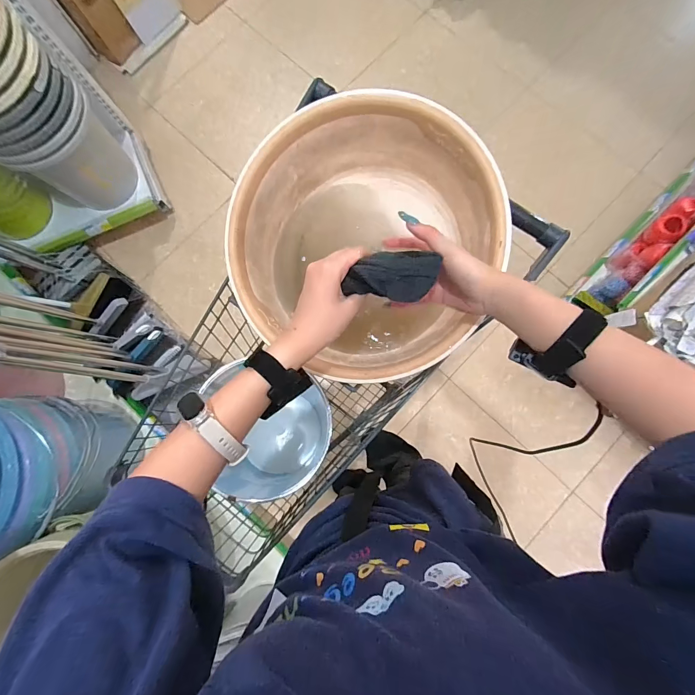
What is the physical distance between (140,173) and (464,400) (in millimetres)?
1640

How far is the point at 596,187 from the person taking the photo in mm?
1275

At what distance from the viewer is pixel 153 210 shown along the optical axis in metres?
1.453

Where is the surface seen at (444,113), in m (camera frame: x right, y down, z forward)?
(0.111, -0.269, 0.387)

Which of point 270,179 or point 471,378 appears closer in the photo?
point 270,179

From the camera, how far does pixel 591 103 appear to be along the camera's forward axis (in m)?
1.324

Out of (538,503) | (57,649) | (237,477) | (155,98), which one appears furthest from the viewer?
(155,98)

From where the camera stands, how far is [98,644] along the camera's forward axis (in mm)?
199

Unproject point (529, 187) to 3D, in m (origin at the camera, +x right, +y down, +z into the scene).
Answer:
(0.744, -0.654, 1.383)

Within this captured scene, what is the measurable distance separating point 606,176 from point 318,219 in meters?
1.305

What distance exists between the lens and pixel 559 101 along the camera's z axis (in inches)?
52.52

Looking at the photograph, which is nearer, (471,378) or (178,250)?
(471,378)

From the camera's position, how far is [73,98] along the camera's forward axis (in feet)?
3.483

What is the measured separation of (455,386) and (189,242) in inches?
49.59

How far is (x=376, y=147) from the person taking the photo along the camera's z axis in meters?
0.486

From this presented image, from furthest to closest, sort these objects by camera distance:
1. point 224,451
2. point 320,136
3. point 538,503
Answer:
point 538,503 > point 320,136 > point 224,451

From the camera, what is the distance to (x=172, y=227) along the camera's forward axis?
154.7 cm

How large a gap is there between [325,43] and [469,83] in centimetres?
66.0

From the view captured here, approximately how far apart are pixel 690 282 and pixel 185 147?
1.857 meters

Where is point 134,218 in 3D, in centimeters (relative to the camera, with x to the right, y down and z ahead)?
(-92.2, -55.8, 146.0)

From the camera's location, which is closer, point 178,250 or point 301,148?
point 301,148

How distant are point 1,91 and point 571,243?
189.7 cm

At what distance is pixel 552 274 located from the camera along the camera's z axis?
1.338 m
